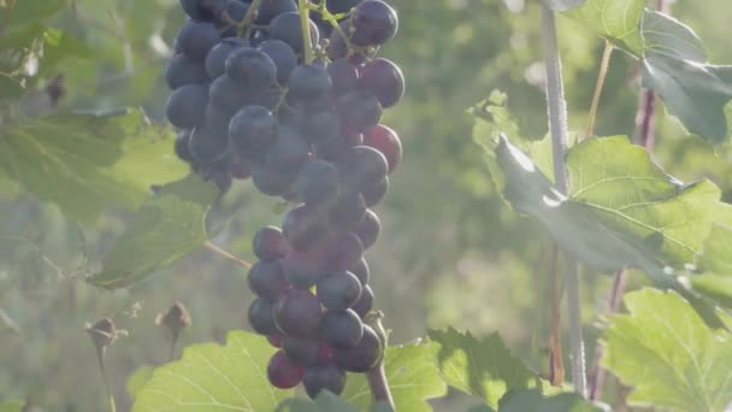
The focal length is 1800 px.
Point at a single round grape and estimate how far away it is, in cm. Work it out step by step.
Pixel: (251, 68)
Edge pixels: (226, 59), (276, 76)
Size in pixels = √((276 − 226)² + (76 − 59)²) = 53 px
True size ≈ 1.7 cm
Distance = focal length × true size / size in pixels = 1800 × 1.7 / 53 = 57.7 cm
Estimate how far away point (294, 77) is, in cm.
59.2
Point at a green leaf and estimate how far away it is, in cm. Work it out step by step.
Pixel: (159, 233)
Edge pixels: (99, 286), (212, 183)
Size in pixels = √((212 − 99)² + (286 − 183)²) = 153 px
True size ≈ 5.5 cm
Distance = focal length × true size / size in pixels = 1800 × 5.5 / 153 = 64.7 cm
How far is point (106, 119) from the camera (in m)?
0.739
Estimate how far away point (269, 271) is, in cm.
60.8
